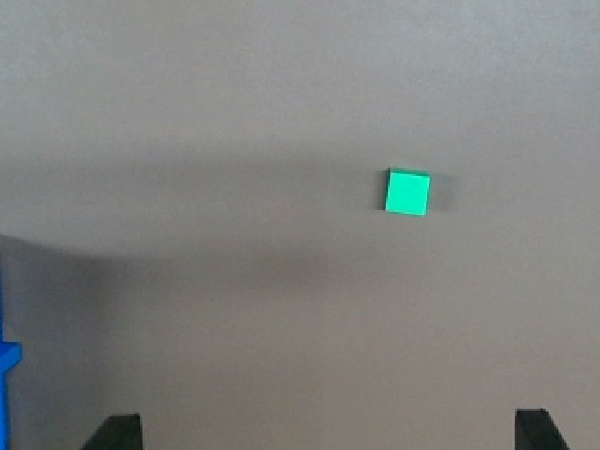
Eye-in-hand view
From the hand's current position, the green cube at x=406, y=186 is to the right.
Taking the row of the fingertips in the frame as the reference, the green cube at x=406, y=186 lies above it.
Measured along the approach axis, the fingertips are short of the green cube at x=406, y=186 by 403 millimetres.
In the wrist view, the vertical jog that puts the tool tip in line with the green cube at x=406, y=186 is 19 millimetres up.
